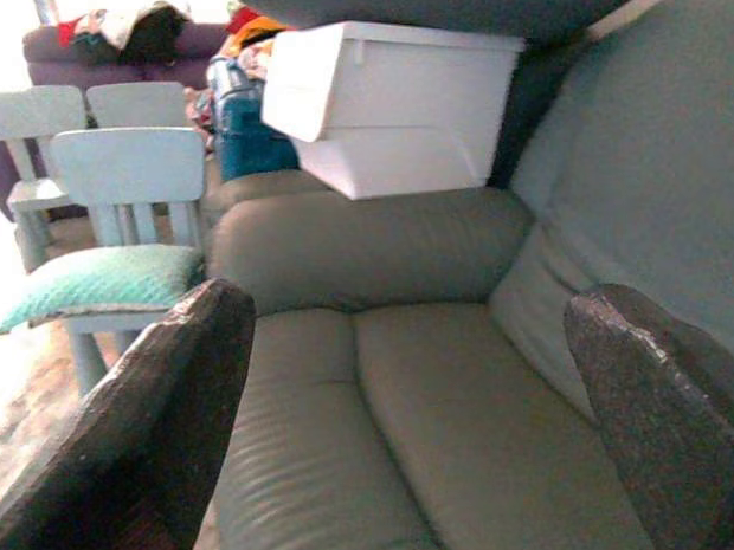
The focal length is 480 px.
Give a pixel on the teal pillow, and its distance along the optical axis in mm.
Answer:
(100,284), 1009 mm
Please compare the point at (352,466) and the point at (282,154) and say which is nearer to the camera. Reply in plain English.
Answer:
I'd say the point at (352,466).
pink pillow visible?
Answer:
no
